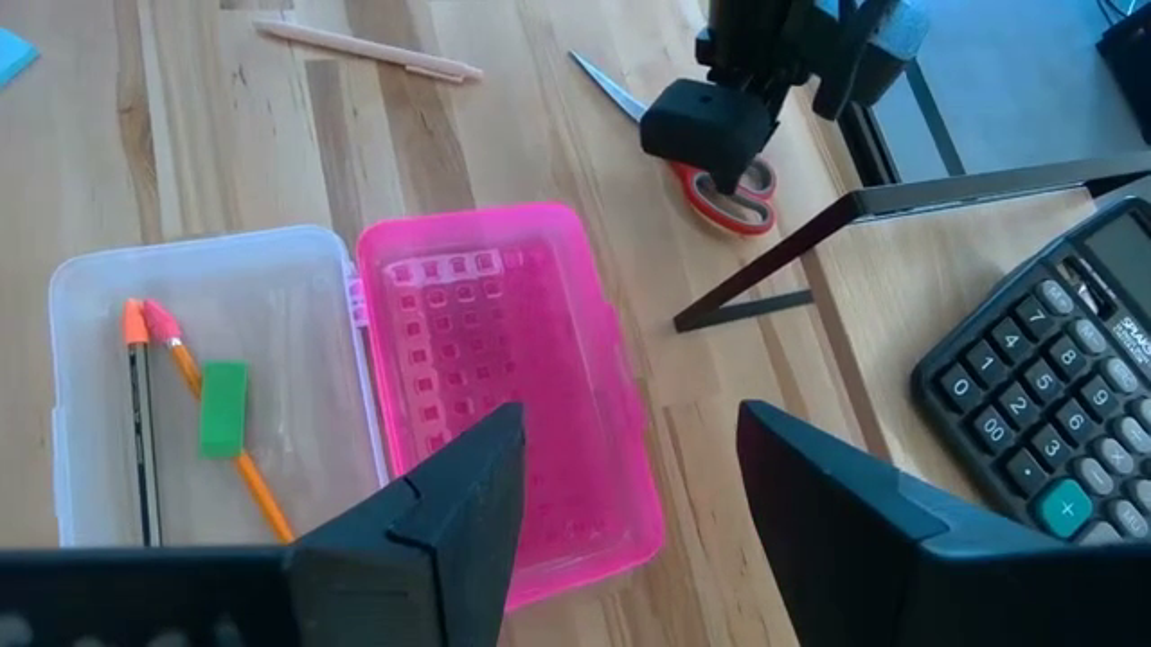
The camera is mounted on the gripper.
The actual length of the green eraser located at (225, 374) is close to two inches.
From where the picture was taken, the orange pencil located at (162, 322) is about twelve inches away.
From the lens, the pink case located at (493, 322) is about fourteen inches away.
